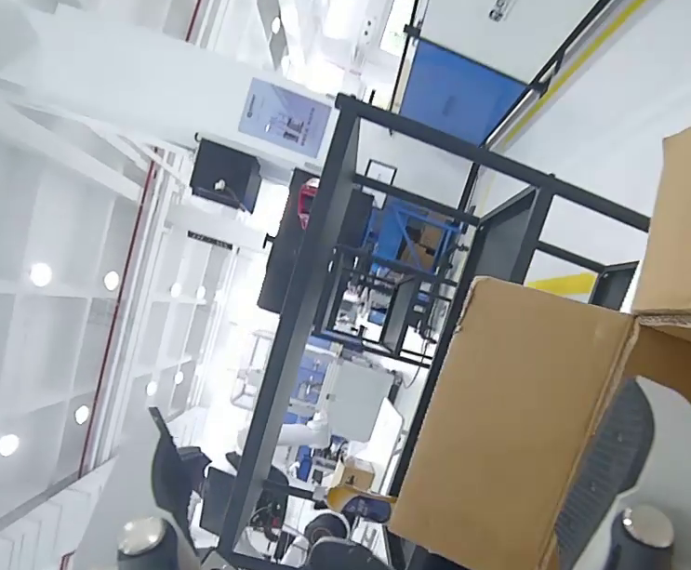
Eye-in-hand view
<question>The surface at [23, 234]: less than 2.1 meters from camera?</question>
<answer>nope</answer>
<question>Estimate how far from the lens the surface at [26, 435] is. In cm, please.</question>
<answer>Approximately 471.1 centimeters.</answer>
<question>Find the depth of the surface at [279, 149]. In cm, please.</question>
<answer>The depth is 405.6 centimeters.</answer>
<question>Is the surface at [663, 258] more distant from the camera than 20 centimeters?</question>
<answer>yep</answer>
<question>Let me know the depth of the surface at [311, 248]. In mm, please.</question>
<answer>750 millimeters.</answer>
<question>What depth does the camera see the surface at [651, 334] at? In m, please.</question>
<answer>It's roughly 0.294 meters from the lens.</answer>
